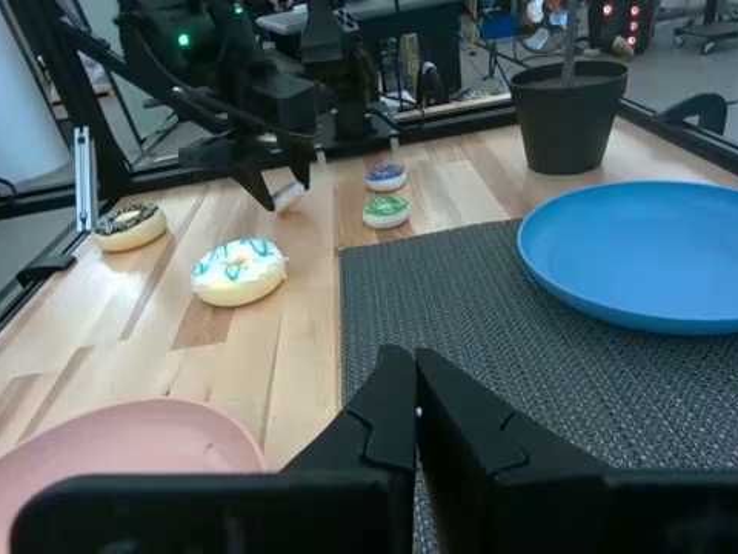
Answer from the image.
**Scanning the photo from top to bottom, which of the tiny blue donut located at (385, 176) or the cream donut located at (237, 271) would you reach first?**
The tiny blue donut

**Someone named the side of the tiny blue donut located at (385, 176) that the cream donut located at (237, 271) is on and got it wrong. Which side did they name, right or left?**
Right

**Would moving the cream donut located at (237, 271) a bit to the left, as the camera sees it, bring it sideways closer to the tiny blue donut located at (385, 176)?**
No

